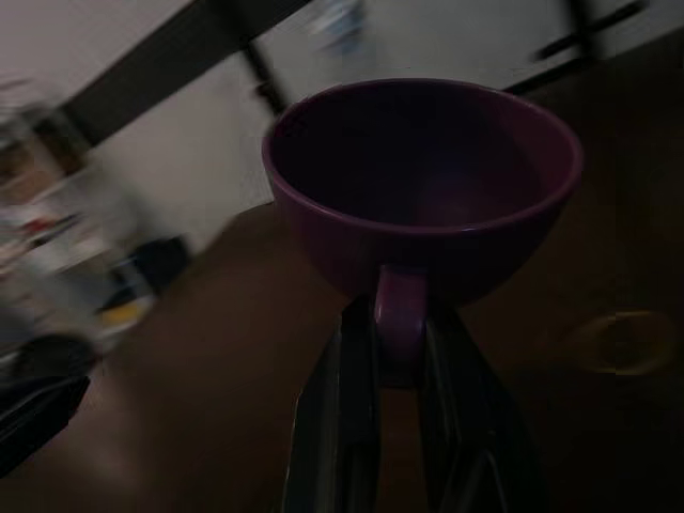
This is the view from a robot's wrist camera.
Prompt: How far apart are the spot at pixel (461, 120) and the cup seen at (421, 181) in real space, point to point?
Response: about 0.028 m

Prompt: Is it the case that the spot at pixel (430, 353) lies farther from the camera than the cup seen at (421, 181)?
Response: no

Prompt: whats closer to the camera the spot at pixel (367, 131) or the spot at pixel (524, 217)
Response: the spot at pixel (524, 217)

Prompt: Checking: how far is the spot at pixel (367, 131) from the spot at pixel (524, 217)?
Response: about 0.083 m

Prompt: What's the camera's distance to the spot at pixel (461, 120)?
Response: about 0.156 m

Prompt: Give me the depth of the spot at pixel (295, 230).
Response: about 0.117 m

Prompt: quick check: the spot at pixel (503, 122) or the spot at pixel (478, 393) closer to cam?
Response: the spot at pixel (478, 393)

